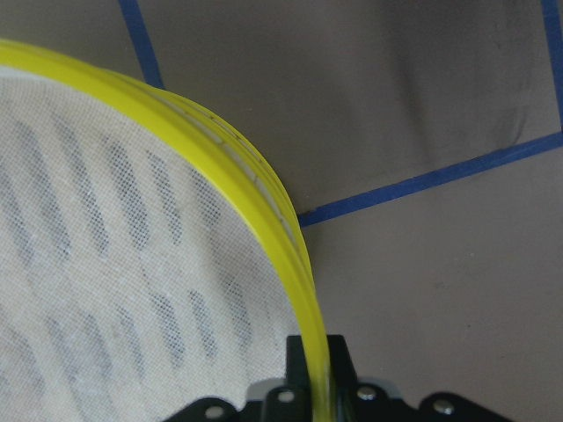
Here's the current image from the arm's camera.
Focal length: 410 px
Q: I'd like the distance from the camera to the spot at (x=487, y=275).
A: 278 mm
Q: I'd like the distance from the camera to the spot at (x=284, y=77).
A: 241 mm
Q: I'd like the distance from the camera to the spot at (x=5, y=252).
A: 149 mm
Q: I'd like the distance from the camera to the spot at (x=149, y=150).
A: 140 mm
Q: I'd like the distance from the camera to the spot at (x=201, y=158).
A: 107 mm
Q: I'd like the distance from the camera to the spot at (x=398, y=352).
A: 283 mm
